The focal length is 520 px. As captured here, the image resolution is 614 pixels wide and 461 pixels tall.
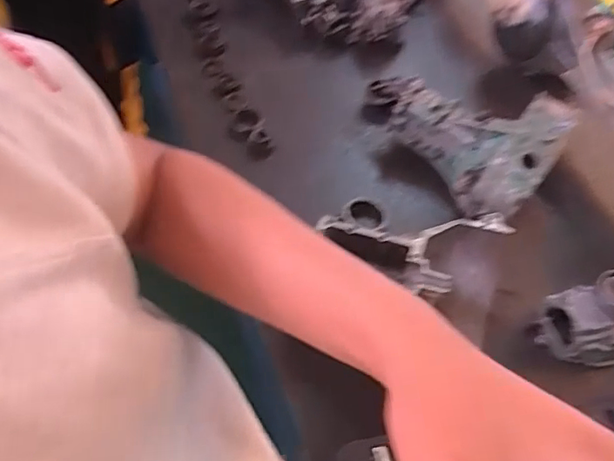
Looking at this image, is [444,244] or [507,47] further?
[507,47]

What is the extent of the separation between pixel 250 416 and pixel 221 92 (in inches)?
37.62

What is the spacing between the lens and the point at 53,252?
0.765ft

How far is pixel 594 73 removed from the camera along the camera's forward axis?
3.421ft

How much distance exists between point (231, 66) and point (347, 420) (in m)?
0.844

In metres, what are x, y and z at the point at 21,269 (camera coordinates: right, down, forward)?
(-0.116, 0.016, 0.211)

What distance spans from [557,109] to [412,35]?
1.570 feet

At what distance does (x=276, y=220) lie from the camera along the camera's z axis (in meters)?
0.315

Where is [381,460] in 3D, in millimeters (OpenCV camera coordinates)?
(99, 307, 699)

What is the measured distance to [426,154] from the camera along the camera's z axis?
102.9 cm

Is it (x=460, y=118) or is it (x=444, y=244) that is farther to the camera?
(x=460, y=118)

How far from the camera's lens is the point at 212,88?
1.200 metres

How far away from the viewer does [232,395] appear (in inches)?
13.31

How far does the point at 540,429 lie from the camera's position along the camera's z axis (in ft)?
0.631

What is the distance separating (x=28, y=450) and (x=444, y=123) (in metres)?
0.938

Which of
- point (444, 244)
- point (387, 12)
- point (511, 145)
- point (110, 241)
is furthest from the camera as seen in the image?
point (387, 12)

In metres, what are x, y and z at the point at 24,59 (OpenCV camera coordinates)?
(-0.161, -0.097, 0.297)

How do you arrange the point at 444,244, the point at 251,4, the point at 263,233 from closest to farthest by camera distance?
the point at 263,233, the point at 444,244, the point at 251,4

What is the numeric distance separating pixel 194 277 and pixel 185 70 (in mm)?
1011

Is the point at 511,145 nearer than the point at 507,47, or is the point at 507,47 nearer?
the point at 511,145

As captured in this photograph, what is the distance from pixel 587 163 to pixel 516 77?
29.2 cm

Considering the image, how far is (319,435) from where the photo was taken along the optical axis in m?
0.703

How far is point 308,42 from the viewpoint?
1.268 meters
